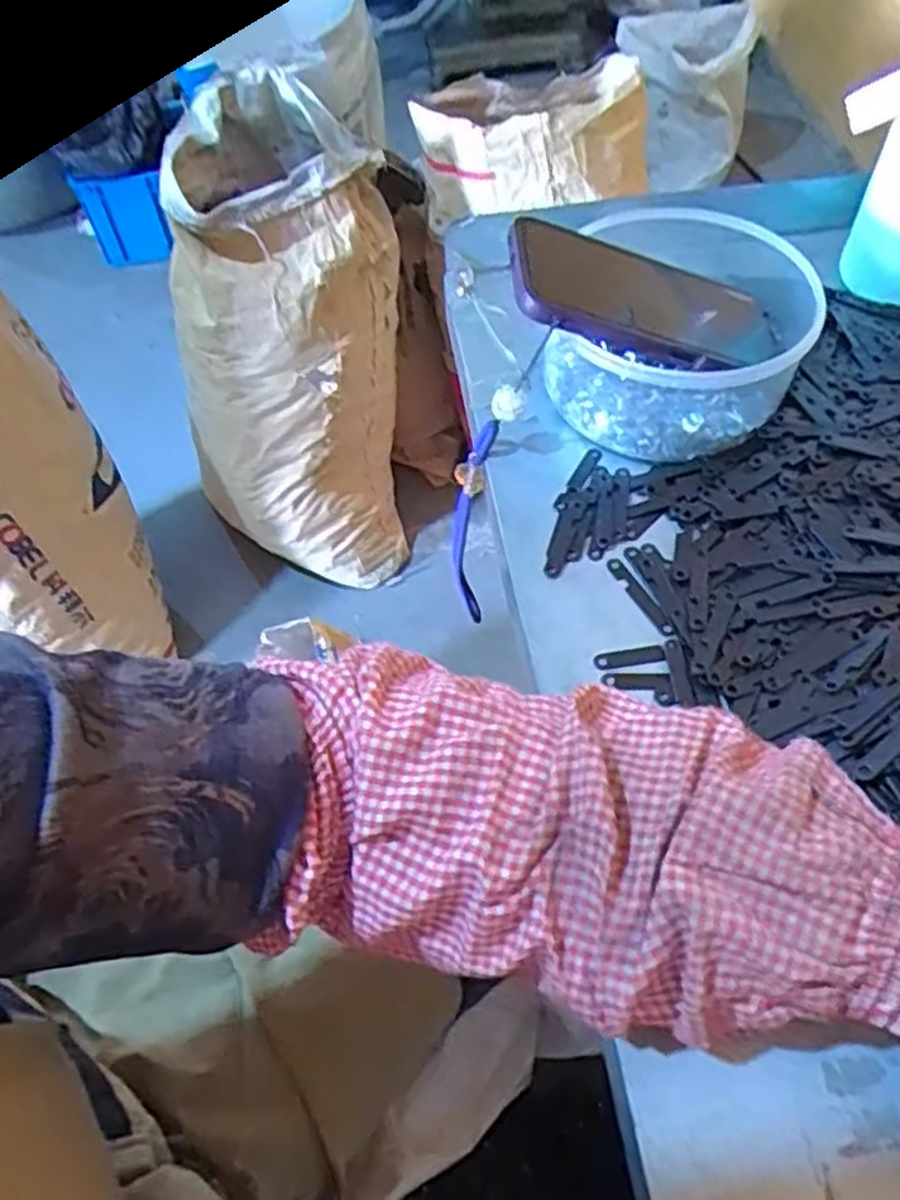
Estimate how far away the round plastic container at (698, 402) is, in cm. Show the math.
Edges: (551, 338), (818, 338)
True size ≈ 15.6 cm
Apparent size = 818 - 551 = 267 px
Focal length ≈ 860 px
Depth = focal length * true size / apparent size = 860 * 15.6 / 267 = 50.2 cm
